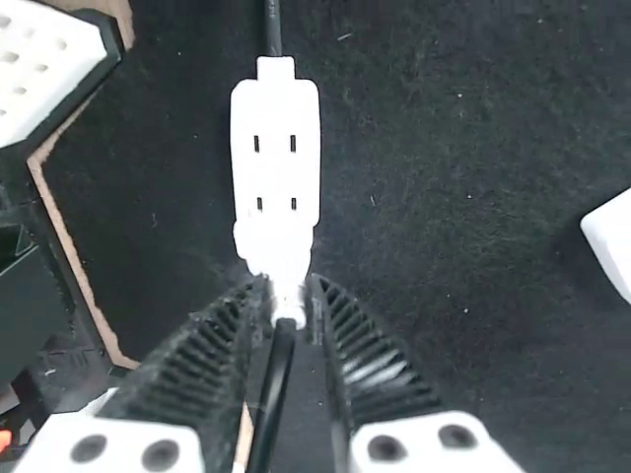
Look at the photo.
Prompt: What's farther from the viewpoint: pixel (x=66, y=235) or the white outlet socket at (x=276, y=147)? Answer in JSON.
Response: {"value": "pixel (x=66, y=235)"}

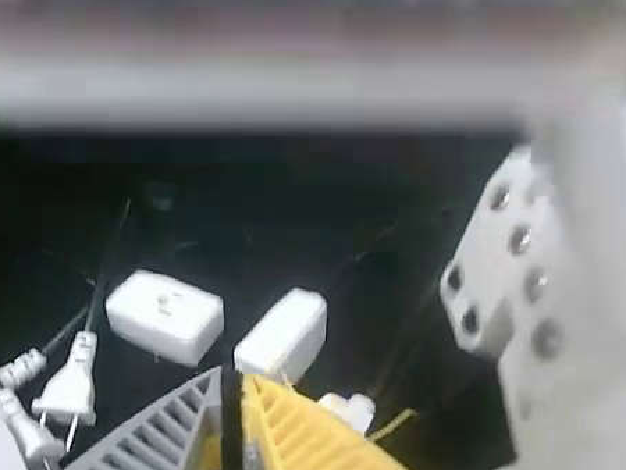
Prompt: What's farther from the viewpoint: the loose two-prong plug at (x=71, y=388) or pixel (x=207, y=217)? Answer in JSON.
Response: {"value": "pixel (x=207, y=217)"}

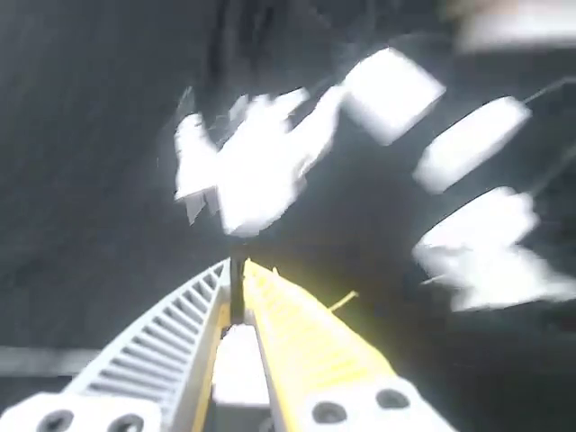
Prompt: What's farther from the viewpoint: pixel (x=235, y=139) or pixel (x=509, y=368)? Answer in JSON.
Response: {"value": "pixel (x=235, y=139)"}

